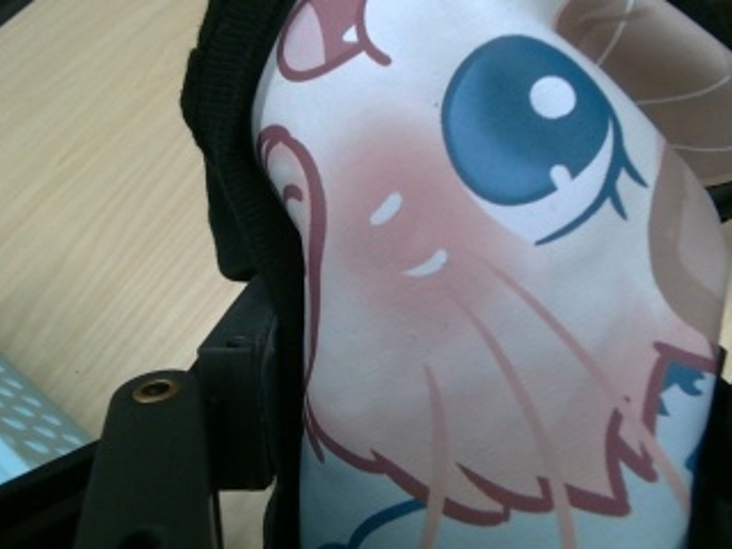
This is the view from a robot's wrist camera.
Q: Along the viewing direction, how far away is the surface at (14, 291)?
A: 0.287 m
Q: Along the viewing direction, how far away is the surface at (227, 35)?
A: 0.067 m
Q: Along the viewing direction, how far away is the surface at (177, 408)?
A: 0.068 m
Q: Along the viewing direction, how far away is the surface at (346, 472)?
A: 0.061 m
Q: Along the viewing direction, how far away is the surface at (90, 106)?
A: 0.350 m
